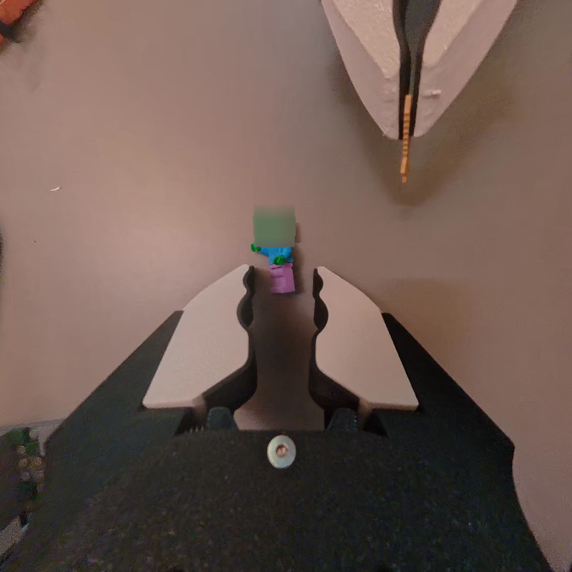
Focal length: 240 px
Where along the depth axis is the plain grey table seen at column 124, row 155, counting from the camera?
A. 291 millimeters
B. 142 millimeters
B. 142 millimeters
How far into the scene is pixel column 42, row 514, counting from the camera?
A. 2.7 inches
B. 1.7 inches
B. 1.7 inches
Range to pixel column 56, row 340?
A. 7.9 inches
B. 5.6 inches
B. 5.6 inches
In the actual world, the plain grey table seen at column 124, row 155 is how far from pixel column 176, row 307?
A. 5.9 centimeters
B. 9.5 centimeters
B. 9.5 centimeters
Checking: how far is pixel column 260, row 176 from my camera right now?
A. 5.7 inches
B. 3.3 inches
A. 5.7 inches
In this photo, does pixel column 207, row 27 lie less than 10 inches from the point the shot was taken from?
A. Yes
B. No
A. Yes
